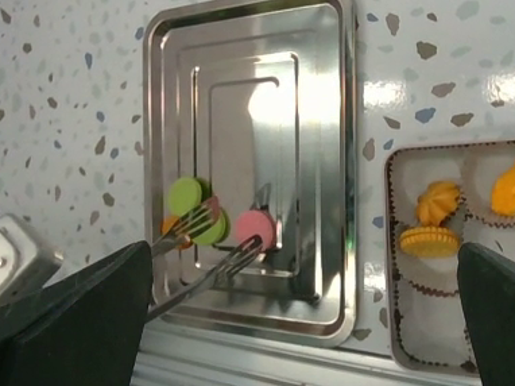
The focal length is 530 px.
In the camera's view, shifting the gripper which way, right or left, would widen the sideways gap to the pink cookie at pixel (254, 223)? Answer: Right
If I push the orange flower cookie at pixel (437, 204) from its right side, will it move away from the centre or toward the centre of the photo? Answer: Toward the centre
To push the orange flower cookie at pixel (437, 204) toward the pink cookie at pixel (254, 223), should I put my hand on the right or left side of the orange flower cookie at pixel (437, 204), as seen from the camera? Answer: Right
